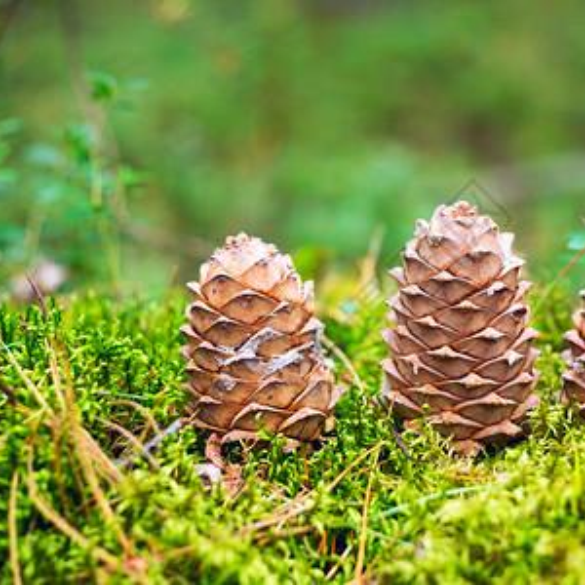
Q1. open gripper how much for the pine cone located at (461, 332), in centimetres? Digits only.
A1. 4.9

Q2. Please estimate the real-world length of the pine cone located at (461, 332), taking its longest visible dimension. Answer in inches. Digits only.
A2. 3.2

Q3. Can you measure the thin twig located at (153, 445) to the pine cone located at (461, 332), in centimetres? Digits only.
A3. 10.2

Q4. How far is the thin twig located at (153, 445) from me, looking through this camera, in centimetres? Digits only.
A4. 28.2

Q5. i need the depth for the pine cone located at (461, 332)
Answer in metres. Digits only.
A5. 0.307

